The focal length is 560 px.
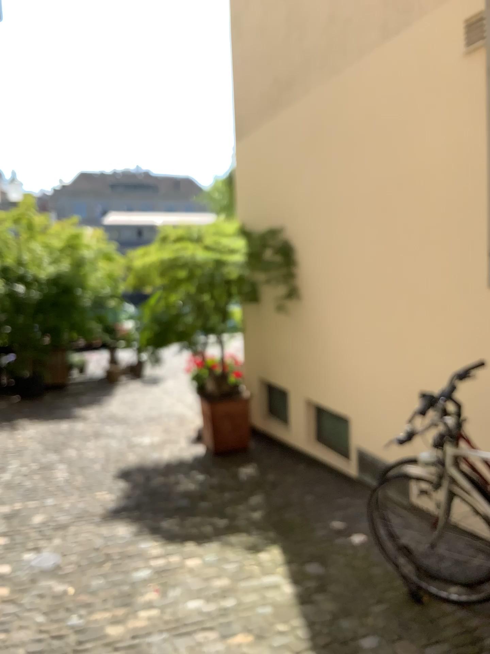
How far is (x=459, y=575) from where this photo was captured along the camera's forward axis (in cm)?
244

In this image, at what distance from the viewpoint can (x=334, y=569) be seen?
2994mm

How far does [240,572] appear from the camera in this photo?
3006mm

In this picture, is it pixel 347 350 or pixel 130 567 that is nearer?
pixel 130 567

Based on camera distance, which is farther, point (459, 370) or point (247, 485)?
point (247, 485)

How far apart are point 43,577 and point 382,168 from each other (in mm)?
3182

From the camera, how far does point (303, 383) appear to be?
4988 mm

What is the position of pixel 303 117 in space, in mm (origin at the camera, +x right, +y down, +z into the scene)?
(476, -1712, 4598)

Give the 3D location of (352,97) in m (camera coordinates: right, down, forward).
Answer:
(0.75, -1.60, 3.91)

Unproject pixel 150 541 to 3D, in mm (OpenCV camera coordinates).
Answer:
(-591, 1339, 3447)

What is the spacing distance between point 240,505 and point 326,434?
1.02m

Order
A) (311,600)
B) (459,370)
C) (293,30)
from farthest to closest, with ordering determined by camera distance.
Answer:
(293,30) → (459,370) → (311,600)

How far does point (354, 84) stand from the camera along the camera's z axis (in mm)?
3873

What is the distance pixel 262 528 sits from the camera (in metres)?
3.59

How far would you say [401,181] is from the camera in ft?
11.4

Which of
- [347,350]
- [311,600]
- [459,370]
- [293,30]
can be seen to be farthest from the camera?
[293,30]

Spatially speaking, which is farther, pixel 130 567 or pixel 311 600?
pixel 130 567

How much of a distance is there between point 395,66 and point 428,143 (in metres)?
0.61

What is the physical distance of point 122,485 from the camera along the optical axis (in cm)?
466

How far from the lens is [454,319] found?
3102 millimetres

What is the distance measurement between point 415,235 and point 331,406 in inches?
66.8

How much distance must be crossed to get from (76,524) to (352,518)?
73.4 inches

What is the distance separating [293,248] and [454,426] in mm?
2841
